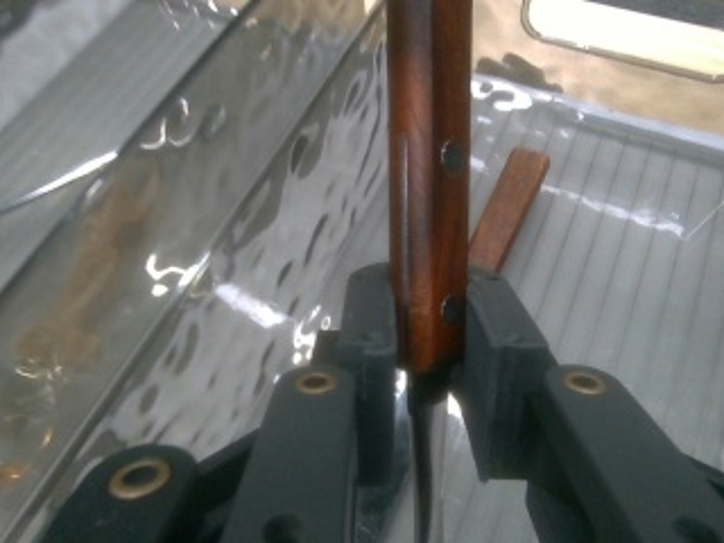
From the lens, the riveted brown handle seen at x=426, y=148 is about 3.2 inches away.
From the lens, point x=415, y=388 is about 3.5 inches away.
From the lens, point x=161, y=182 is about 5.9 inches away.
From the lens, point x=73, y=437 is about 6.2 inches away.
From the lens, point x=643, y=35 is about 7.1 inches away.
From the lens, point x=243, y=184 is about 7.5 inches away.
